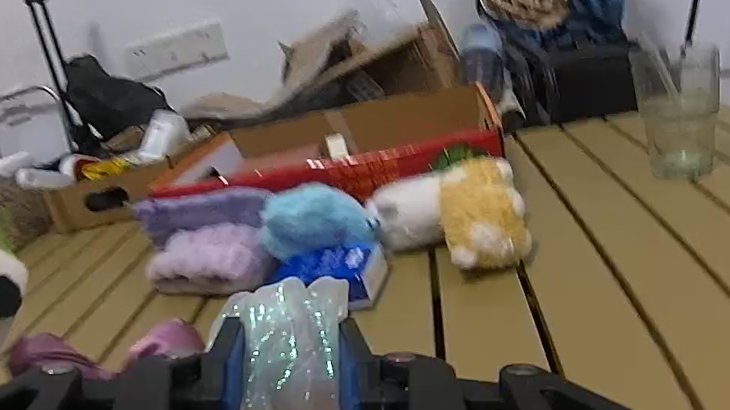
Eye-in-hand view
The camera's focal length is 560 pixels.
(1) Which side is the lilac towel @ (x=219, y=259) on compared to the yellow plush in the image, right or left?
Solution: left
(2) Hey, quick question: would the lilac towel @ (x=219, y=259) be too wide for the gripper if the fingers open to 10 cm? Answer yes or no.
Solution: no
